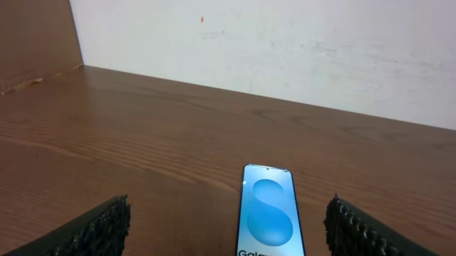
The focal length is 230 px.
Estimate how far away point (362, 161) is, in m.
0.411
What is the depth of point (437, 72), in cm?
51.3
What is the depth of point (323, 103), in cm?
58.3
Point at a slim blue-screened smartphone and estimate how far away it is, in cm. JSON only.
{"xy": [269, 235], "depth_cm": 26.0}
